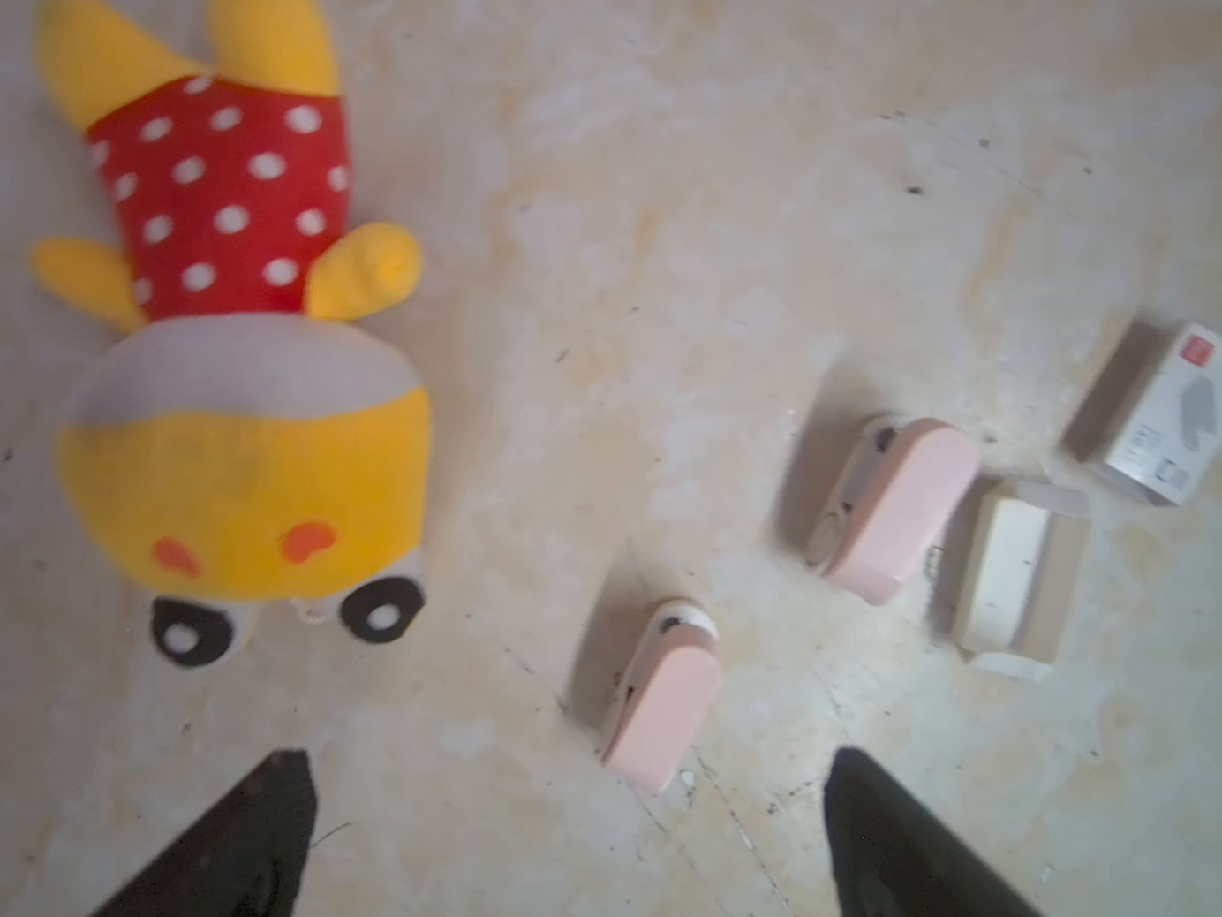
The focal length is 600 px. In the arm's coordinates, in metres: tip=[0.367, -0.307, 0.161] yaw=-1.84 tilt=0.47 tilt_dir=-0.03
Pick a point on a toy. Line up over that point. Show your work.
Toy: at (243, 440)
Where the gripper would land: (602, 573)
Error right in the image ~ -0.100 m
Error up in the image ~ 0.052 m
Image right, in the arm's axes = (cos(yaw), sin(yaw)) = (cos(-1.84), sin(-1.84)) = (-0.266, -0.964)
Image up, in the arm's axes = (-sin(yaw), cos(yaw)) = (0.964, -0.266)
Move = error right * image right + error up * image up = -0.100 * (-0.266, -0.964) + 0.052 * (0.964, -0.266) = (0.077, 0.083) m
Goal = tip + move = (0.367, -0.307) + (0.077, 0.083) = (0.444, -0.224) m
Length of the move = sqrt(0.077**2 + 0.083**2) = 0.113 m
Lined up to begin with (within 0.02 m)? 0.113 >= 0.02, so no
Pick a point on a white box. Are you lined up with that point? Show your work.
White box: at (1184, 406)
Where the gripper would land: (602, 573)
Error right in the image ~ 0.206 m
Error up in the image ~ 0.062 m
Image right, in the arm's axes = (cos(yaw), sin(yaw)) = (cos(-1.84), sin(-1.84)) = (-0.266, -0.964)
Image up, in the arm's axes = (-sin(yaw), cos(yaw)) = (0.964, -0.266)
Move = error right * image right + error up * image up = 0.206 * (-0.266, -0.964) + 0.062 * (0.964, -0.266) = (0.005, -0.215) m
Goal = tip + move = (0.367, -0.307) + (0.005, -0.215) = (0.372, -0.522) m
Length of the move = sqrt(0.005**2 + (-0.215)**2) = 0.215 m
Lined up (within 0.02 m)? 0.215 >= 0.02, so no
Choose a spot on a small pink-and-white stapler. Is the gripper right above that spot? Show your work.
Small pink-and-white stapler: at (908, 473)
Where the gripper would land: (602, 573)
Error right in the image ~ 0.103 m
Error up in the image ~ 0.041 m
Image right, in the arm's axes = (cos(yaw), sin(yaw)) = (cos(-1.84), sin(-1.84)) = (-0.266, -0.964)
Image up, in the arm's axes = (-sin(yaw), cos(yaw)) = (0.964, -0.266)
Move = error right * image right + error up * image up = 0.103 * (-0.266, -0.964) + 0.041 * (0.964, -0.266) = (0.012, -0.110) m
Goal = tip + move = (0.367, -0.307) + (0.012, -0.110) = (0.379, -0.417) m
Length of the move = sqrt(0.012**2 + (-0.110)**2) = 0.111 m
Lined up (within 0.02 m)? 0.111 >= 0.02, so no
